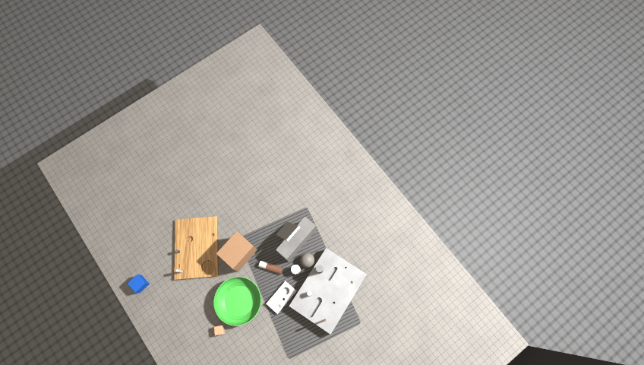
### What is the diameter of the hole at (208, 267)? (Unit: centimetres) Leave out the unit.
4.0

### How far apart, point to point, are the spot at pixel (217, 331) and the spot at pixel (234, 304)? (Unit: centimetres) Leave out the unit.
7.9

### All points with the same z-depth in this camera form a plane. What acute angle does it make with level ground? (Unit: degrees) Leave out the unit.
16

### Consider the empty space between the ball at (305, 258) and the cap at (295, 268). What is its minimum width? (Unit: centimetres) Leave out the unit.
0.8

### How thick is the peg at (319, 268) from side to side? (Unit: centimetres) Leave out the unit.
1.9

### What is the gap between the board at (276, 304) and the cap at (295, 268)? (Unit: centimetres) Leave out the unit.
2.8

